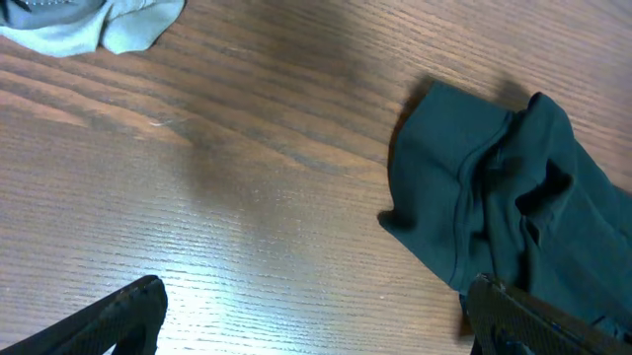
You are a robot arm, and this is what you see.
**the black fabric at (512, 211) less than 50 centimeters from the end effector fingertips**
Yes.

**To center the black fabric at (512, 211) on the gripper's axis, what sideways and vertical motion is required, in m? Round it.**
Right by 0.15 meters, down by 0.06 meters.

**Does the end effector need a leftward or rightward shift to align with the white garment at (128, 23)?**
Left.

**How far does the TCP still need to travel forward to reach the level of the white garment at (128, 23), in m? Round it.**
0.13 meters.

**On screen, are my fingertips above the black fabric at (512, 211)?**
No.

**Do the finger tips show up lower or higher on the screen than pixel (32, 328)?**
Higher.

